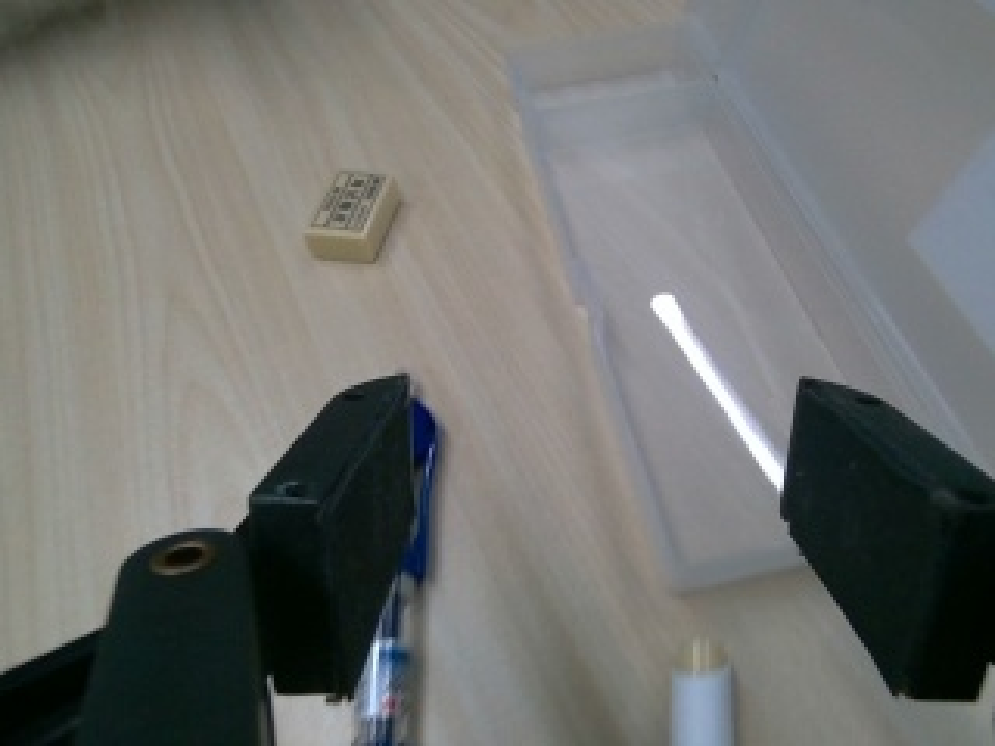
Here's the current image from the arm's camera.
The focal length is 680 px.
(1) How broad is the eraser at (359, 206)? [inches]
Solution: 0.9 in
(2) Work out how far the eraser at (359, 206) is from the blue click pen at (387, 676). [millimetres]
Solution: 149 mm
